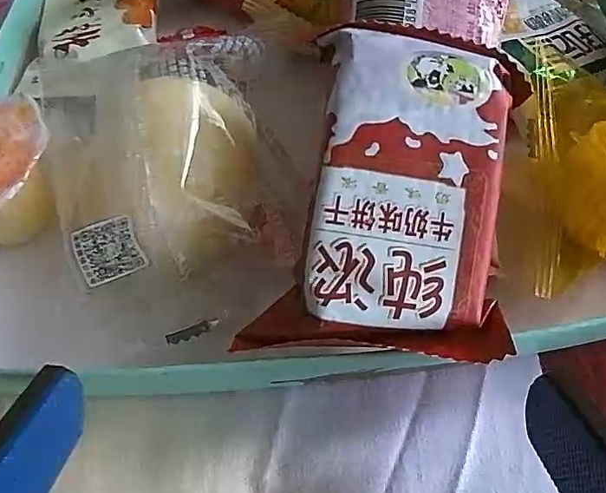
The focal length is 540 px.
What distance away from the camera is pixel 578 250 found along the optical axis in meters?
0.141

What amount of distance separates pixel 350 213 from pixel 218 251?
0.132 feet

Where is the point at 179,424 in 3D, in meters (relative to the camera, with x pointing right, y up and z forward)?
(-0.034, -0.049, 0.138)

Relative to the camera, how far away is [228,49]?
0.476 feet

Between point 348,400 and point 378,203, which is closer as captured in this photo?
point 378,203

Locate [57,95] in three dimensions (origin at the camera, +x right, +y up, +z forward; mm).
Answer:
(-92, 55, 179)

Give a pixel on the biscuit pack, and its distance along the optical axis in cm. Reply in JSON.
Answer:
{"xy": [400, 193], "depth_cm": 11.0}

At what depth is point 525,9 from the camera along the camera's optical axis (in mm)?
175

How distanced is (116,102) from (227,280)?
0.058 m

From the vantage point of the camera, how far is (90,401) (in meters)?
0.141

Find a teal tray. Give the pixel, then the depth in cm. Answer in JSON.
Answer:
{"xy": [94, 380], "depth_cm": 12.1}

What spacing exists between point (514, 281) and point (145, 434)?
11.4 cm

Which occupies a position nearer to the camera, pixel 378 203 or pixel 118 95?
pixel 378 203

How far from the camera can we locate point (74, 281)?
158 millimetres

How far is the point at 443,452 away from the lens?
0.133 m

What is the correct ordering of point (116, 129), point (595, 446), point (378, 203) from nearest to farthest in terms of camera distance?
point (595, 446) → point (378, 203) → point (116, 129)

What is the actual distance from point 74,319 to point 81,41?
0.354 feet

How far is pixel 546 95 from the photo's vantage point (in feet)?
0.485

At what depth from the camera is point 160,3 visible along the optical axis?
0.213 m
